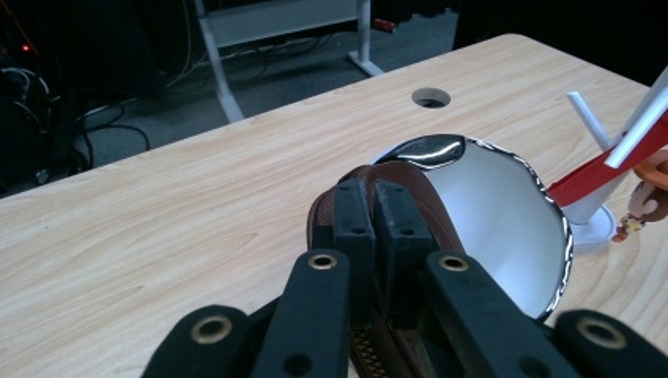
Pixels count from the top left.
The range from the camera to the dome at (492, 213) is 219 millimetres.
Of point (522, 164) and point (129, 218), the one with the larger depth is point (129, 218).
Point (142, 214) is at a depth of 325 millimetres.
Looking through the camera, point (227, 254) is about 291 millimetres away.
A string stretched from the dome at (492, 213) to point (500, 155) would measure 37 millimetres.
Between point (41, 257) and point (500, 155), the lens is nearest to point (500, 155).
